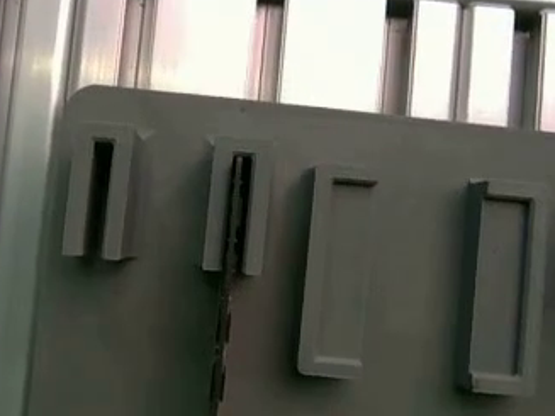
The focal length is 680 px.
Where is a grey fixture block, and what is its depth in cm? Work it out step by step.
Location: (503, 281)
Edges: (496, 395), (509, 183)
Span in pixels = √((509 − 496)² + (395 − 183)²) = 212 px
True span ≈ 5.8 cm
Distance from the camera = focal length × true span / span in pixels = 680 × 5.8 / 212 = 18.6 cm
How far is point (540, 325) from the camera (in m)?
0.195
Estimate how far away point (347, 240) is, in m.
0.187
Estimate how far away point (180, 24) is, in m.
0.202
